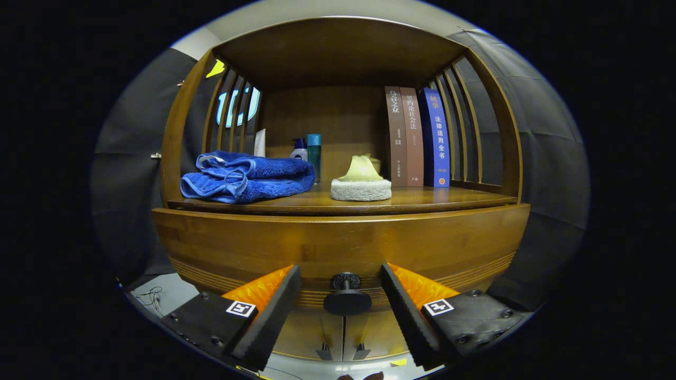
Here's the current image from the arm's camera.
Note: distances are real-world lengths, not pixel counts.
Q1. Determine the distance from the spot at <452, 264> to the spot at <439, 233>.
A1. 5.0 centimeters.

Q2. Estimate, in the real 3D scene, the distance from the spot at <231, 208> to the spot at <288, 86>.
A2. 50.8 centimeters.

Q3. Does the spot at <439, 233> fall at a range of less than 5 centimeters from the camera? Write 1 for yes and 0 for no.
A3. 0

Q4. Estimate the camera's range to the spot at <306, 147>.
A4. 43.9 centimeters.

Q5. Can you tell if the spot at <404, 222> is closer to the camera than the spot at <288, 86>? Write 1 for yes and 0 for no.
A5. 1

